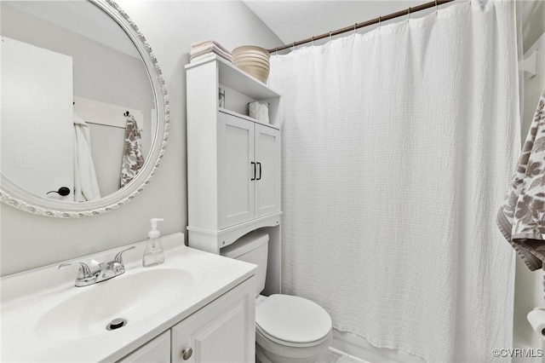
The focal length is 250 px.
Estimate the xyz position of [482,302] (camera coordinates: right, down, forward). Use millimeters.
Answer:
(1070, 614, 1256)

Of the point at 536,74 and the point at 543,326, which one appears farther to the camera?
the point at 536,74

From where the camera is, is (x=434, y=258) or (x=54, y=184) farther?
(x=434, y=258)

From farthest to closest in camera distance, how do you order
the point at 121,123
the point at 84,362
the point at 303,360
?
the point at 303,360 > the point at 121,123 > the point at 84,362

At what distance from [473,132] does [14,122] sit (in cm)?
189

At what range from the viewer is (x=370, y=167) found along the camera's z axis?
1.50m

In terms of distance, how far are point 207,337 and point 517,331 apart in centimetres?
163

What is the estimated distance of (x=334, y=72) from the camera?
1.60 meters

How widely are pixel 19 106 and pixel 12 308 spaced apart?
596mm

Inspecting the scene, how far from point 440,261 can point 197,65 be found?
1.62 m

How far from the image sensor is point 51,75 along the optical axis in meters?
0.82

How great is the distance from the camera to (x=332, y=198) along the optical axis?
1619 millimetres

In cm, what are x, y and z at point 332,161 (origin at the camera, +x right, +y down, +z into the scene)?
(39, -13, 161)

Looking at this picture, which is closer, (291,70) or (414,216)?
(414,216)

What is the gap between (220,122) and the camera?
1170mm

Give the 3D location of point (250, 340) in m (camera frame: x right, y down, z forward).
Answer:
(-0.09, 0.64, 0.99)

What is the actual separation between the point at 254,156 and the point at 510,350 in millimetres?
1615

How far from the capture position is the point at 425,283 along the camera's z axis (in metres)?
1.38

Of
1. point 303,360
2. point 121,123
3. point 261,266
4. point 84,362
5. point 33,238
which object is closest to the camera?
point 84,362

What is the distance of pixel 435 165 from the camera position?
1339 millimetres

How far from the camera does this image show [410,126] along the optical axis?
1.40 metres

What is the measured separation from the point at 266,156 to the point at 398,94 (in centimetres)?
85

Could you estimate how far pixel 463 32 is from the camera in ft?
4.19
